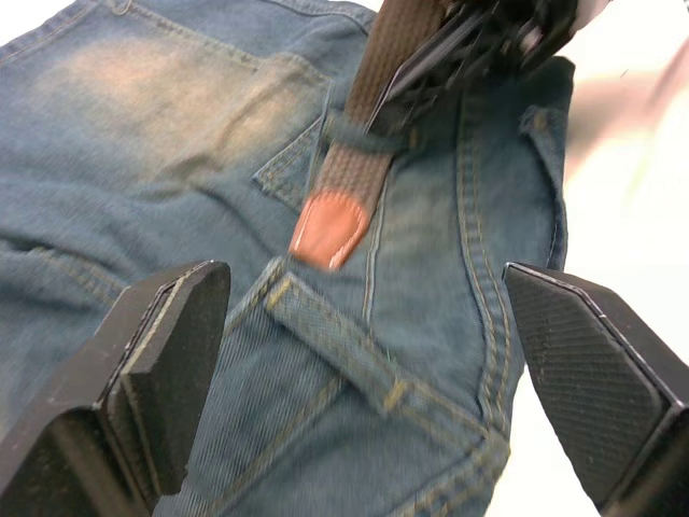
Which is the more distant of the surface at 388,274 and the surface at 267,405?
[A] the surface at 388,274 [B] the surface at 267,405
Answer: [A] the surface at 388,274
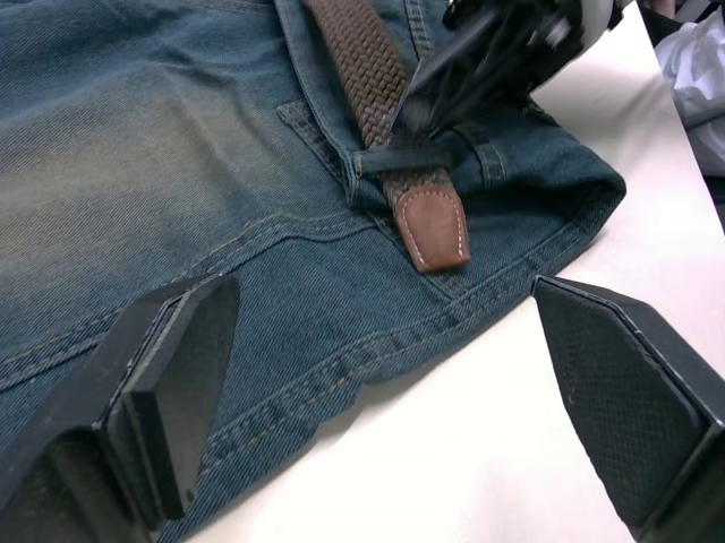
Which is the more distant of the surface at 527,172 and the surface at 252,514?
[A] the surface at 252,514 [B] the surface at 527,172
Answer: [B] the surface at 527,172
